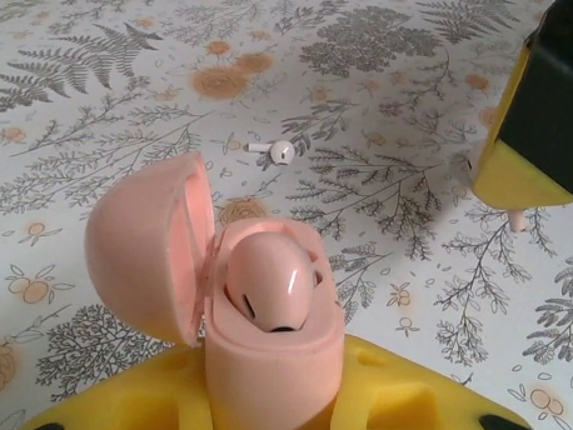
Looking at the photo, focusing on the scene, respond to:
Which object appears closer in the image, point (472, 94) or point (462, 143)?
point (462, 143)

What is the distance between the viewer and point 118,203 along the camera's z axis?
0.07 metres

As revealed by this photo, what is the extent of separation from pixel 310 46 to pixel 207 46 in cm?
9.2

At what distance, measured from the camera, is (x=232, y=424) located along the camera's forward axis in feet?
0.22

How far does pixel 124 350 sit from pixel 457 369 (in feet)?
0.50

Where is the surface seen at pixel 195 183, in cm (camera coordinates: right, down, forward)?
(-1.6, -0.6, 8.7)

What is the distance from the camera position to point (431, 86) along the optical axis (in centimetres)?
39.6

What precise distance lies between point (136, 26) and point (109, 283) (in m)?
0.42

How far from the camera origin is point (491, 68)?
0.43 meters

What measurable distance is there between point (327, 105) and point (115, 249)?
321mm

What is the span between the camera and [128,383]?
7.2cm

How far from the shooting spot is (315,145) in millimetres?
333

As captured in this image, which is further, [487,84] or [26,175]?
[487,84]

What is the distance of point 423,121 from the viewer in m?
0.36

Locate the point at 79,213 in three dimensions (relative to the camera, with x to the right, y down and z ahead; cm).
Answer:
(-11.9, -0.1, 27.4)

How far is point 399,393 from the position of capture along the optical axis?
7.1 cm

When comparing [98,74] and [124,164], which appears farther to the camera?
[98,74]
